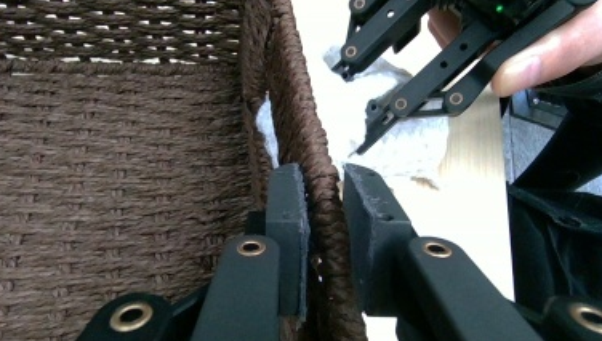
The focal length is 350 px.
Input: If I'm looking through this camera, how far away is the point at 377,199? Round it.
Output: 8 cm
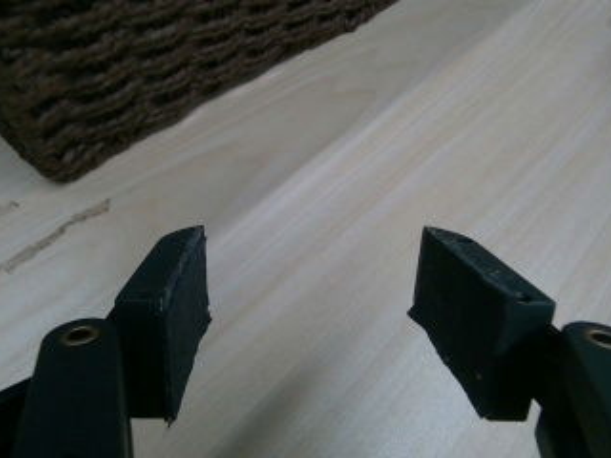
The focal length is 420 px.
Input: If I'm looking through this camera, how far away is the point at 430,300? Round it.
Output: 10 cm
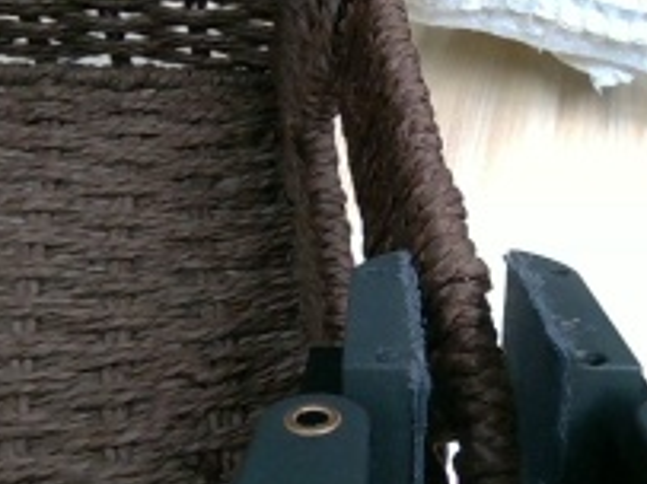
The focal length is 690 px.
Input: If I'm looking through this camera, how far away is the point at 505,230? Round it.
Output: 26 cm
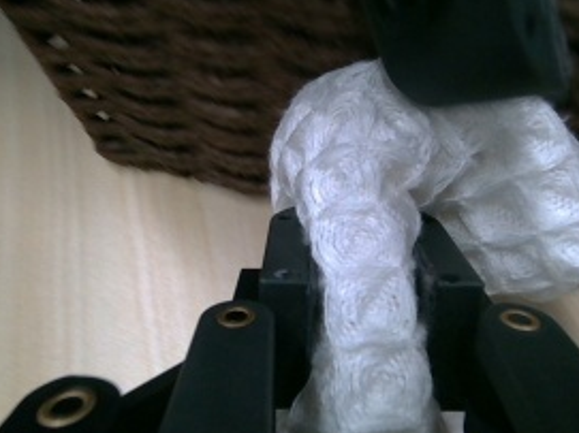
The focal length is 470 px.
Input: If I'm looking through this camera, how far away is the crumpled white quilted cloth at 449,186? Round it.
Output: 9 cm
